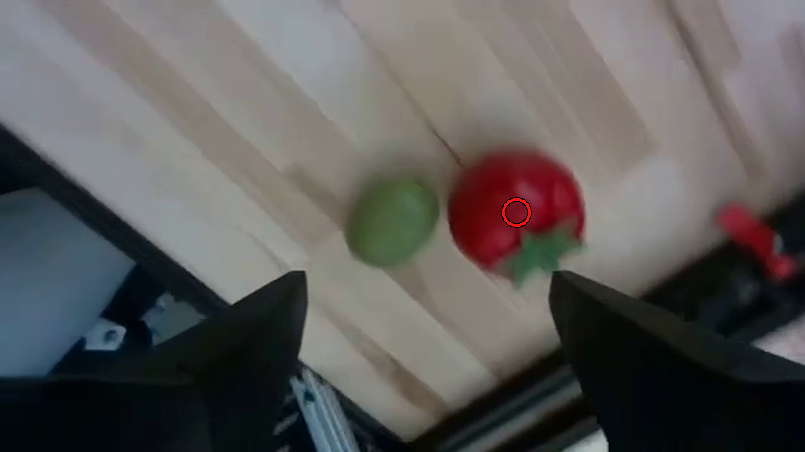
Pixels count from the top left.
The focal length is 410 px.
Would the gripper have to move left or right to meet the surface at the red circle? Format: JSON {"estimate": "right"}
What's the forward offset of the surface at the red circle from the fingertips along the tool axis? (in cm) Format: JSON {"estimate_cm": 9.1}
